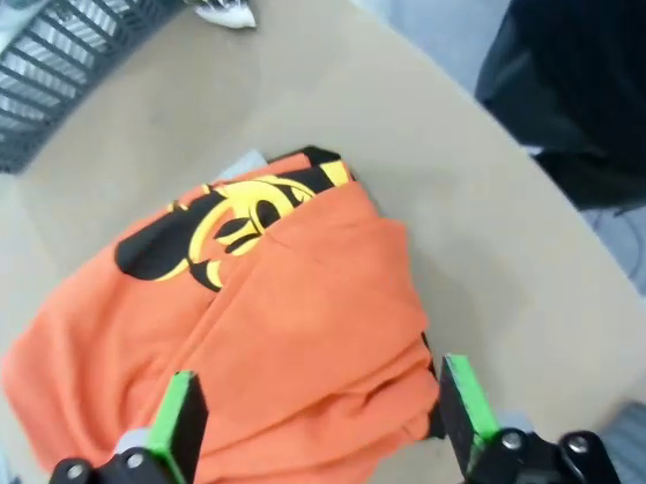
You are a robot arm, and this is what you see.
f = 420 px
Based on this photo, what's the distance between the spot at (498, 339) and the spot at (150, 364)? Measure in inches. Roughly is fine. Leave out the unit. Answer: 9
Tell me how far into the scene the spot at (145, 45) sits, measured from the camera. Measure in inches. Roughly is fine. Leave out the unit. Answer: 13
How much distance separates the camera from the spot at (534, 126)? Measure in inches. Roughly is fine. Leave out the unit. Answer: 19
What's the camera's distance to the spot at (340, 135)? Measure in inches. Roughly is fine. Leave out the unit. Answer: 12
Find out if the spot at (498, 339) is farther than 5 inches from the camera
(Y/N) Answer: Y
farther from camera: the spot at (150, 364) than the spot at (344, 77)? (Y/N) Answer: N
